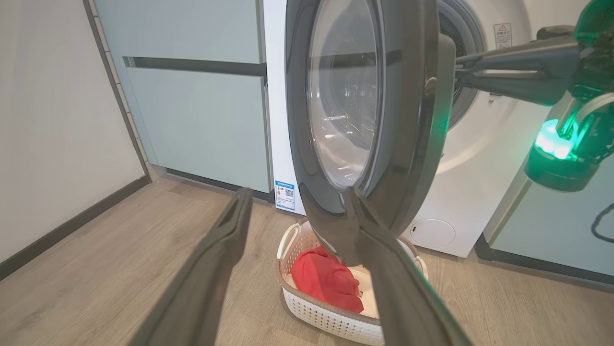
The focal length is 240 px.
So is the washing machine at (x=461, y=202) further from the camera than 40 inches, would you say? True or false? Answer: false
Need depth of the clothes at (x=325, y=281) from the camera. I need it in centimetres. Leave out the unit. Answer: 50.1
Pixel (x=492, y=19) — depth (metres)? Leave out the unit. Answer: 0.395
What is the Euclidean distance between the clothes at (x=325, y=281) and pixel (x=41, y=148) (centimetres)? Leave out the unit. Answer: 89.7
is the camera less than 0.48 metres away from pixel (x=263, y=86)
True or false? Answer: false
